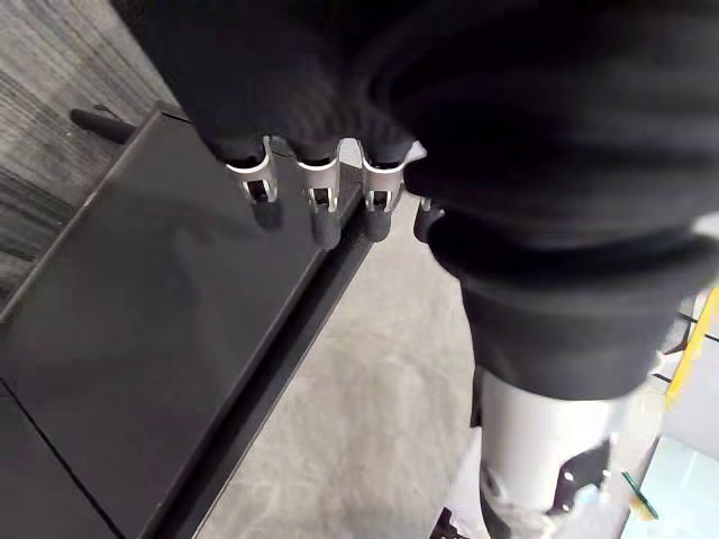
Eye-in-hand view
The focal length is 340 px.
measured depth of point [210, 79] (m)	0.06
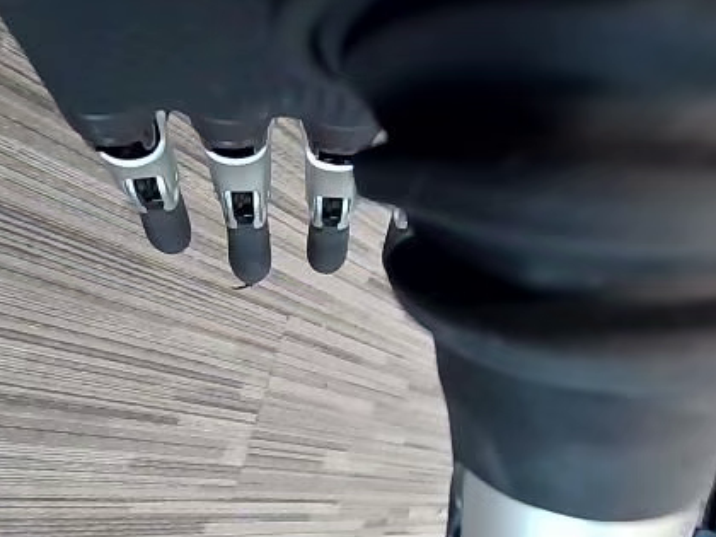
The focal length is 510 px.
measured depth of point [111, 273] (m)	0.56
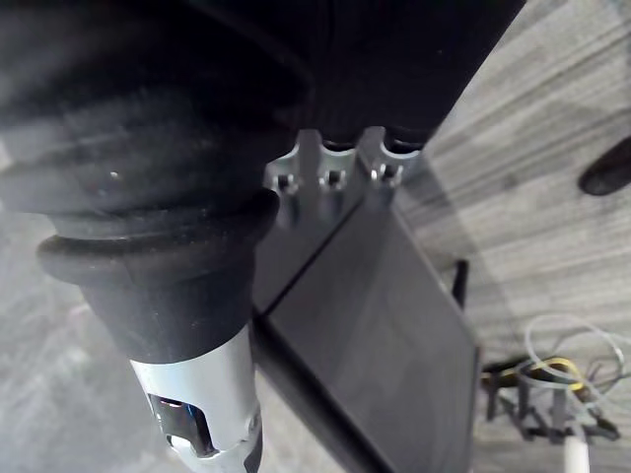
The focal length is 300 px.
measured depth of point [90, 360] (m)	0.18
